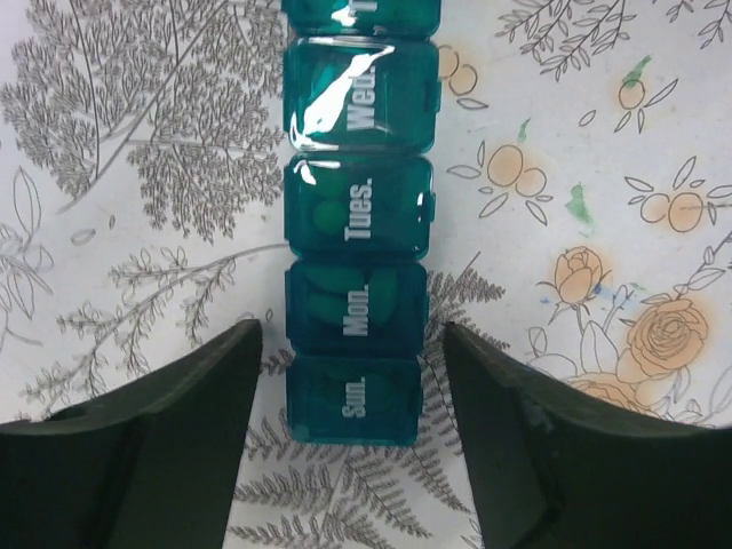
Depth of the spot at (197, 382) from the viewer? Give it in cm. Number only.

9.2

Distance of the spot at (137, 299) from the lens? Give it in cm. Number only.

15.1

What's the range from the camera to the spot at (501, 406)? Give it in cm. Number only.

9.2

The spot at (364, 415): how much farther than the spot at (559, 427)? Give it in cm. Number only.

6.5

